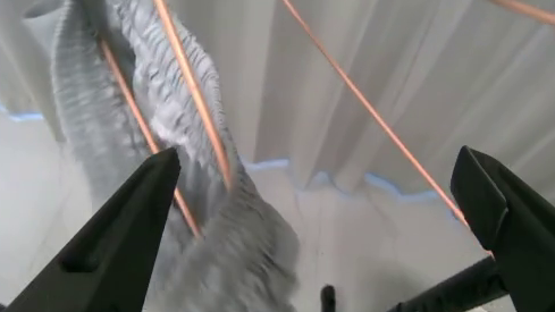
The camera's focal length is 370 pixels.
At what distance from the camera does the point at (486,119) appear, in m? Return JSON.
Answer:
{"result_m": 1.001}
Checking: how far is the point at (240,22) from my camera right now, in m? Return JSON.
Answer:
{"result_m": 0.896}
What is the distance between the camera and the point at (245,77), in m? Return JSON.
Answer:
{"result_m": 1.026}
Say how far the point at (41,232) is from the point at (245,77). (in m) Return JSON.
Answer:
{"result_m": 0.737}
depth of the point at (3,255)
(in m) Return JSON.
Answer:
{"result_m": 1.017}
Need depth of the point at (538,116) from the camera. (in m) Return JSON.
Answer:
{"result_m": 0.939}
